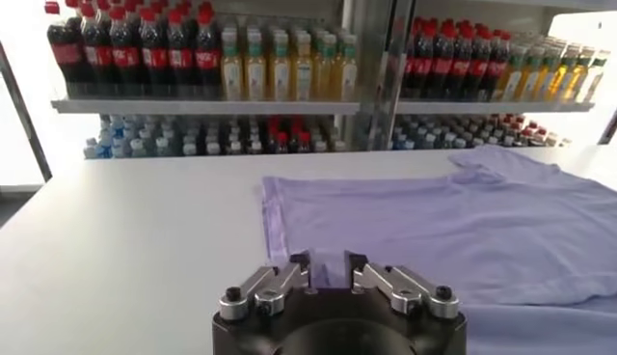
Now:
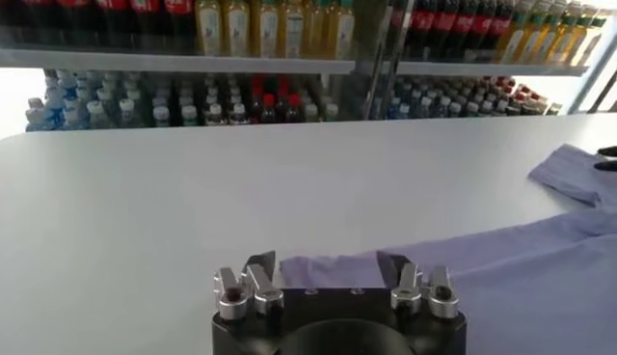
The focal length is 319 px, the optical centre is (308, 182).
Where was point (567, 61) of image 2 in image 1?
[572, 98]
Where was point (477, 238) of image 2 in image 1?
[410, 240]
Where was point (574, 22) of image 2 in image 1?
[573, 63]
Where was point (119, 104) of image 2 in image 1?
[155, 142]
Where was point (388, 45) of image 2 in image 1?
[387, 88]
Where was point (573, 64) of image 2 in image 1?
[578, 100]
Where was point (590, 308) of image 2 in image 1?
[486, 291]
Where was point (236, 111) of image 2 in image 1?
[254, 147]
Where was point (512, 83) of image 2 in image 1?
[520, 119]
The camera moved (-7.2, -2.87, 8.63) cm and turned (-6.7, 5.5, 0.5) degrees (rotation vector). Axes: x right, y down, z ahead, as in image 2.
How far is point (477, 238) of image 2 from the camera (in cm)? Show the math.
Match in image 1: (410, 240)
Lens distortion: small
Corrected for the turn = (410, 240) rotated by (6.7, -5.5, -0.5) degrees = (376, 200)
Shift in x = 376 - 477 = -101 px
Pixels from centre = 376 - 308 = 68 px
Depth = (focal length · move right - pixels from centre · move ahead) / shift = (319 · (-7.2) - 68 · 8.63) / (-101) = (-2296.8 - 586.84) / (-101) = -2883.64 / (-101) = 28.6 cm
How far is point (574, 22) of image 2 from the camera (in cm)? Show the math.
Match in image 1: (573, 63)
Lens distortion: small
Corrected for the turn = (573, 63) rotated by (6.7, -5.5, -0.5) degrees = (535, 27)
Shift in x = 535 - 574 = -39 px
Pixels from centre = 535 - 308 = 227 px
Depth = (focal length · move right - pixels from centre · move ahead) / shift = (319 · (-7.2) - 227 · 8.63) / (-39) = (-2296.8 - 1959.01) / (-39) = -4255.81 / (-39) = 109.1 cm
